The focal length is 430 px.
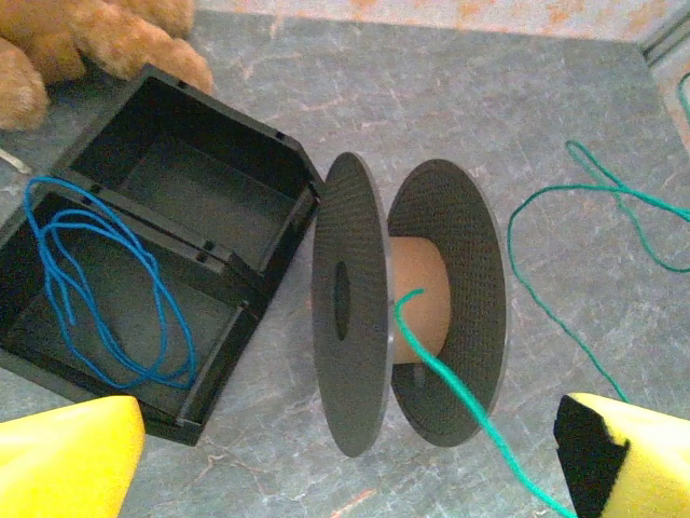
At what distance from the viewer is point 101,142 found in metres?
0.325

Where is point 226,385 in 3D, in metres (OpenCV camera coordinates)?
(-0.094, 0.105, 0.352)

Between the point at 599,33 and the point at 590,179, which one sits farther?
the point at 599,33

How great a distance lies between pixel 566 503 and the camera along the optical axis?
1.277 feet

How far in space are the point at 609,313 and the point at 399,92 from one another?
0.347 metres

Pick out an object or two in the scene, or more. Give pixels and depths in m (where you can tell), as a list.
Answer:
- table [561,130]: 0.543 m
- brown plush toy [86,32]: 0.337 m
- blue cable [65,281]
- box [232,108]

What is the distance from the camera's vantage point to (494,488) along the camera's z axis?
37.8 cm

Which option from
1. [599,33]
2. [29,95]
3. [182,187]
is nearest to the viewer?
[29,95]

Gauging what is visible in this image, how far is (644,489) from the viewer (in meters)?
0.066

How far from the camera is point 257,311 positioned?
1.124 feet

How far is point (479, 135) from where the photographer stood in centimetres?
50.7

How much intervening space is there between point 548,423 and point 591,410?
0.388 metres

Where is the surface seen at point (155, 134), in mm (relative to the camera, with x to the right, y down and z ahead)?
(-174, -118, 398)

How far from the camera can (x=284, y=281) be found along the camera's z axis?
393mm

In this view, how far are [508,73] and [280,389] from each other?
0.486m

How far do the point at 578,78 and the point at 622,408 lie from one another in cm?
64.0

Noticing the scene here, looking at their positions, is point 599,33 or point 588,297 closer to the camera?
point 588,297

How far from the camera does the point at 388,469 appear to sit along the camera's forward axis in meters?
0.361
